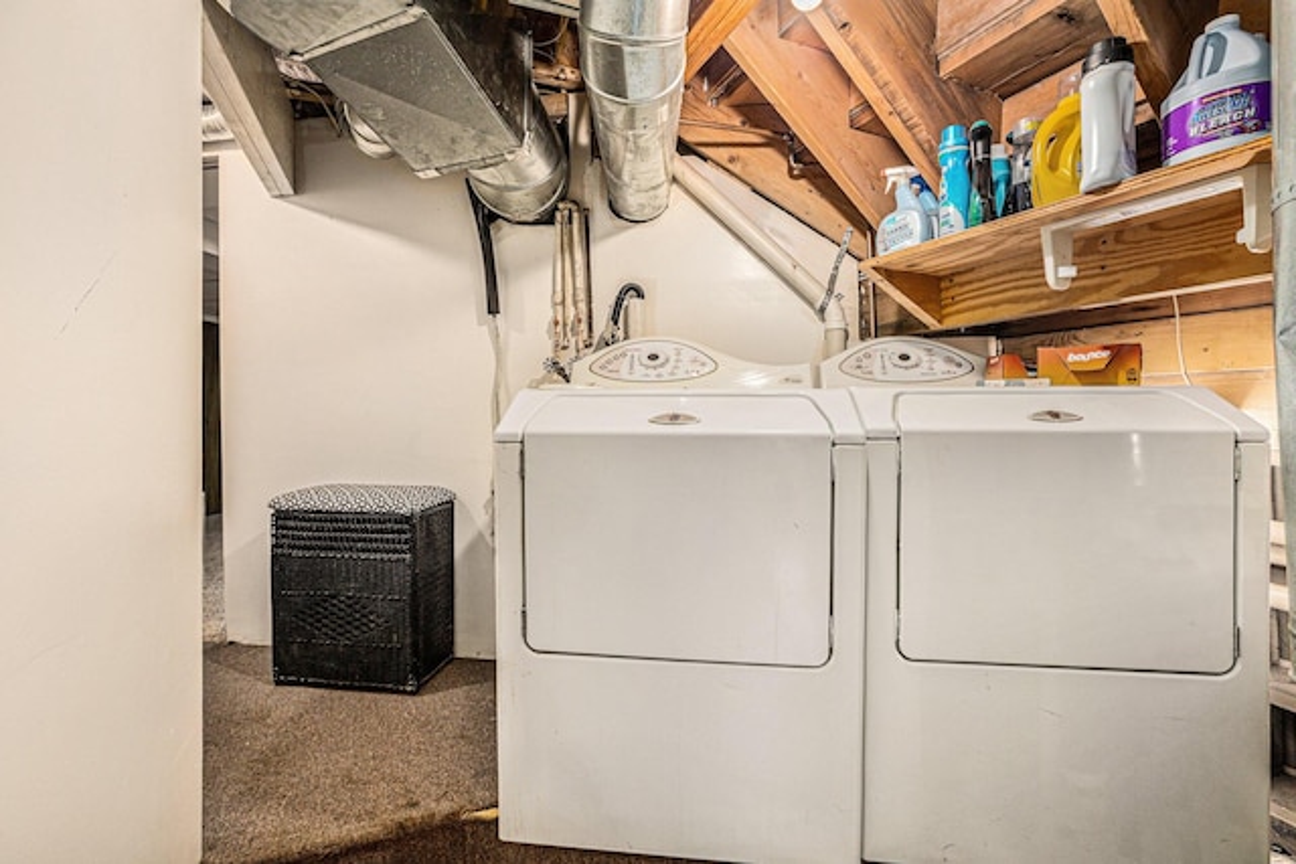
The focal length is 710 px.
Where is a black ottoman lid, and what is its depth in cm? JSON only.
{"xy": [363, 498], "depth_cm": 179.2}
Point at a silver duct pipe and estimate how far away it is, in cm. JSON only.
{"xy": [527, 173], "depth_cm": 167.7}
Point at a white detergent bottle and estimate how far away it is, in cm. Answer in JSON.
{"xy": [1106, 116], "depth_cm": 112.1}
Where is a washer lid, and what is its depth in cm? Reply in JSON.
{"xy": [1066, 531], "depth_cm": 110.3}
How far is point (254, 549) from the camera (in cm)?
207.0
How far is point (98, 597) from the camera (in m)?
0.982
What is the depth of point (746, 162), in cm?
198.4
